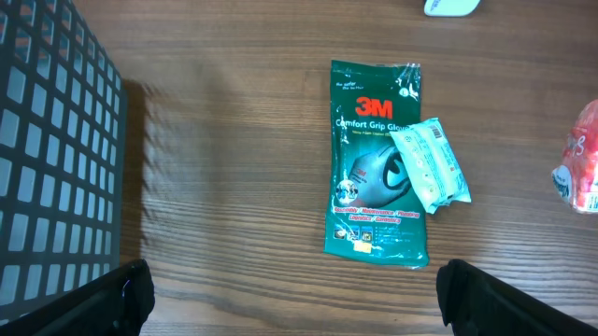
**Depth to the point at [383, 276], please.**
15.5in

**How much distance separates the camera from the point at [103, 186]?**
13.8in

**does the point at [201, 119] exceed 9in in distance from the camera
True or false?**
true

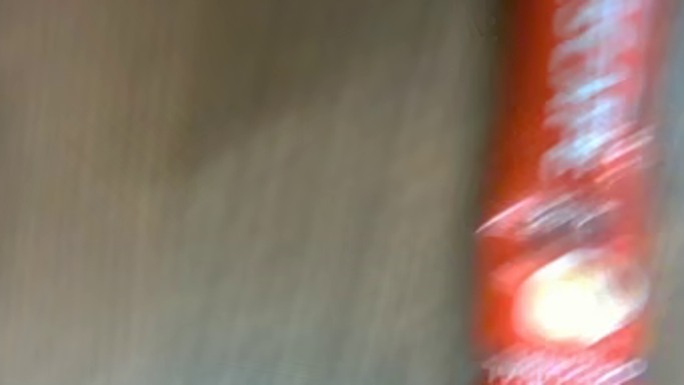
**Depth to the point at [57, 101], please.**
5.4in

**How much distance separates the camera from the point at [422, 309]?**
5.4in

**does the point at [211, 309] exceed 9in in distance from the camera
True or false?**
false

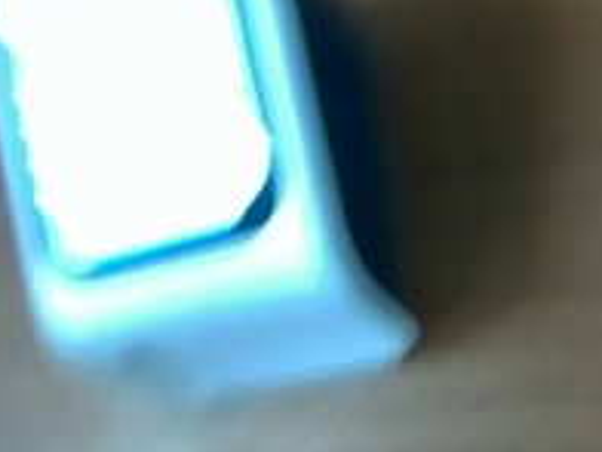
**Depth to the point at [290, 272], please.**
9.4in

**How much distance separates the camera from the point at [250, 376]?**
11.5in

**does the point at [578, 336] exceed 20in in distance from the camera
True or false?**
false

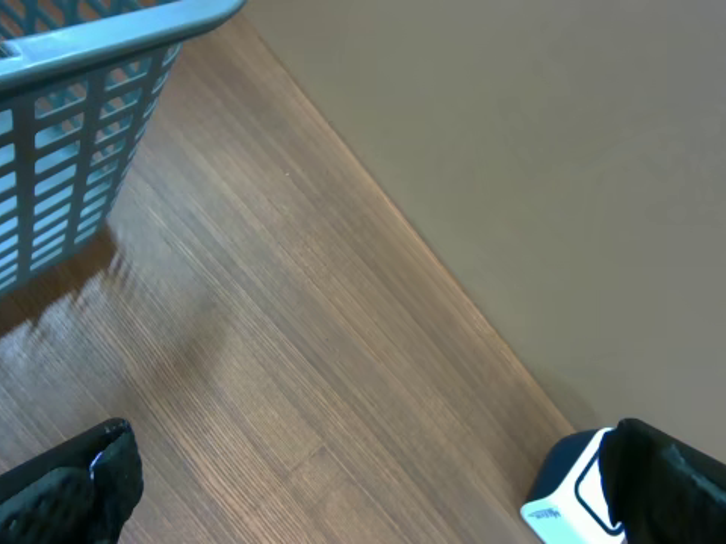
**Depth to the point at [123, 206], please.**
18.6in

**How much distance separates the camera from the point at [263, 256]?**
20.6in

**does the point at [31, 348] exceed 20in in distance from the camera
True or false?**
false

